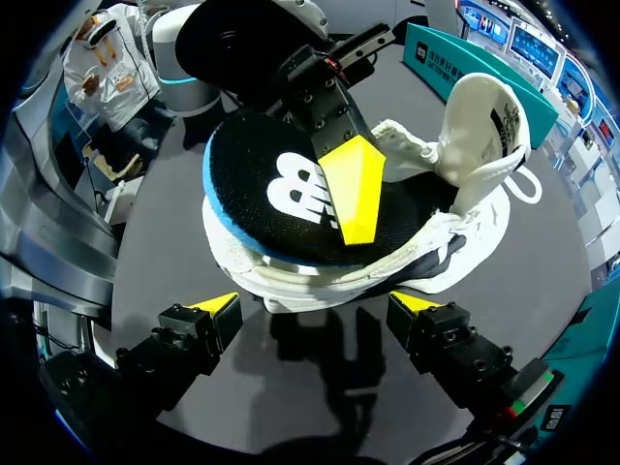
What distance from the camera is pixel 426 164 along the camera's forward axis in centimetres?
12.5

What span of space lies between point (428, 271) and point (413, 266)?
35 mm

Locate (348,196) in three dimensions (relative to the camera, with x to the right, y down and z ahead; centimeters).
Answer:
(1.2, -1.0, 7.3)

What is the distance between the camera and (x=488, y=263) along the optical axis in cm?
17.3

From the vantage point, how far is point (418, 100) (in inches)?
12.62

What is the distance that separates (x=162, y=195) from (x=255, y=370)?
0.277 meters

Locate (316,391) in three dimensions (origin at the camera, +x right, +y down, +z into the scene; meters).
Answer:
(0.002, 0.151, 0.138)

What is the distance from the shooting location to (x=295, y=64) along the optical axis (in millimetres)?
88

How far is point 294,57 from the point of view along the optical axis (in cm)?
8.8

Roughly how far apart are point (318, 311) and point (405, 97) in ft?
1.323

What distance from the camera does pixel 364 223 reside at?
0.246ft

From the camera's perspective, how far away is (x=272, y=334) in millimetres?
165

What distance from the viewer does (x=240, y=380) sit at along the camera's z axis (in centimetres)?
14.4

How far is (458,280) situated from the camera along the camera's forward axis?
158 millimetres

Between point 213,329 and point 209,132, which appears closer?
point 213,329

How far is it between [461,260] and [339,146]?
5.78 inches

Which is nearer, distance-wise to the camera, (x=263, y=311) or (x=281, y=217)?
(x=281, y=217)

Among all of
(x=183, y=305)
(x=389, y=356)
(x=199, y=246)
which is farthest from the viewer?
(x=199, y=246)

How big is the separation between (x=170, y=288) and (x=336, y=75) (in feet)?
0.845

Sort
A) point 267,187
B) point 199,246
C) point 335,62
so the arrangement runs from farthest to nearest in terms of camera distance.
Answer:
point 199,246 > point 335,62 > point 267,187

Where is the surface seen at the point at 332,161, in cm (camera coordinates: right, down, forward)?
(0.7, -2.3, 7.6)

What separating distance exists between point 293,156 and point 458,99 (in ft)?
0.318

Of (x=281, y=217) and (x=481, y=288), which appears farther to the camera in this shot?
(x=481, y=288)
